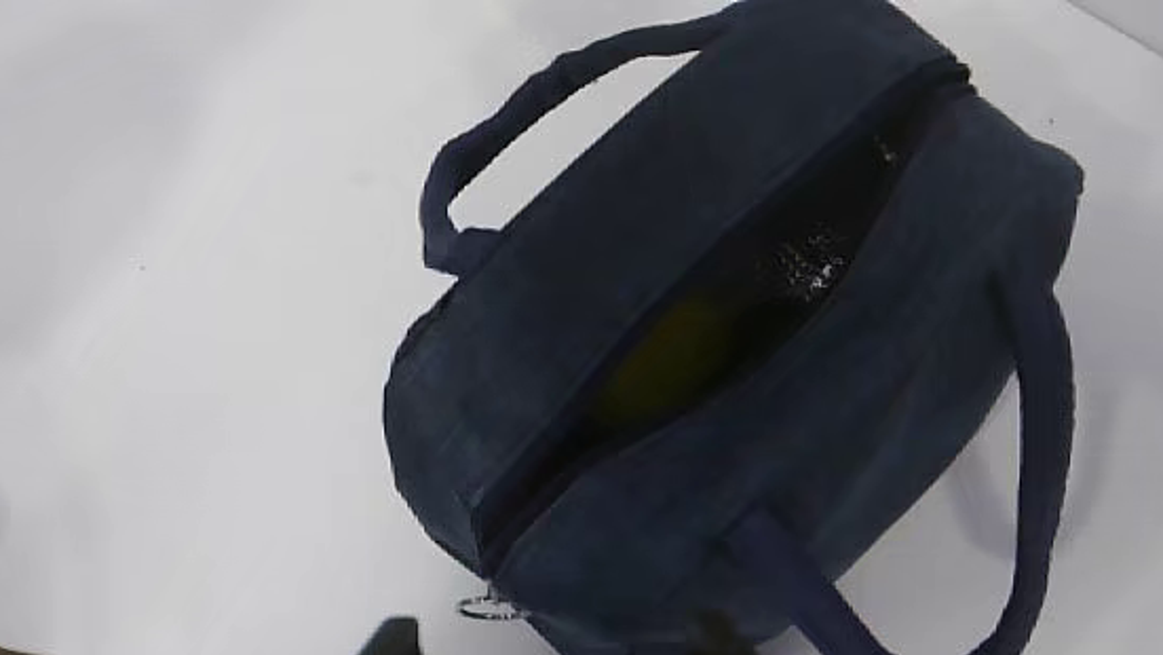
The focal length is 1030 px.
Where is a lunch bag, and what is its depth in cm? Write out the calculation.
Pixel: (680, 389)
Opposite edges: (404, 340), (1070, 366)
Span in pixels = √((1070 − 404)² + (366 − 340)²) = 667 px
True span ≈ 19.5 cm
Depth = focal length × true span / span in pixels = 1030 × 19.5 / 667 = 30.1 cm
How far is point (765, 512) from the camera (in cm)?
28.2
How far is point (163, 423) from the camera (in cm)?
52.0
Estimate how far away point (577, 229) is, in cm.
29.0
